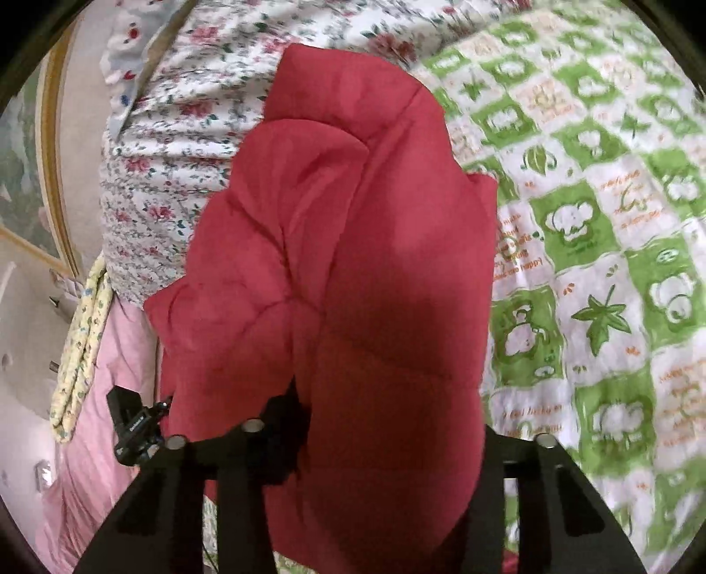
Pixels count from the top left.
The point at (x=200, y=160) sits 294 mm from the camera.
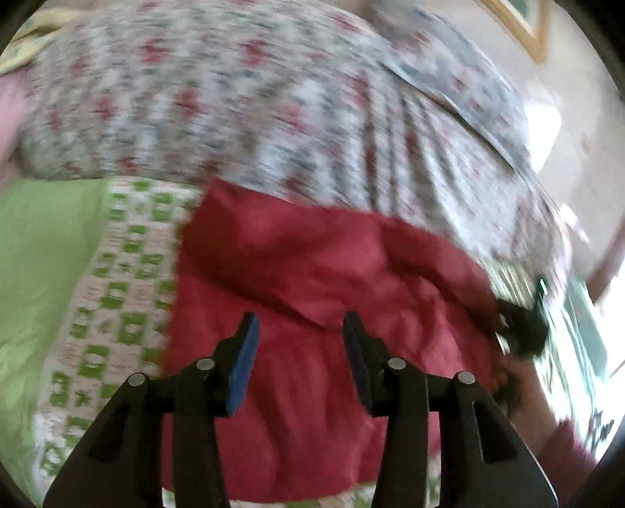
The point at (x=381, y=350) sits 83 mm from the camera.
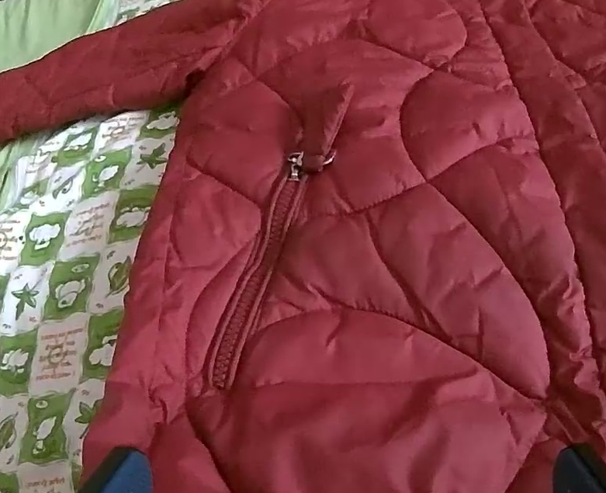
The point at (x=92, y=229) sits 322 mm from the camera.
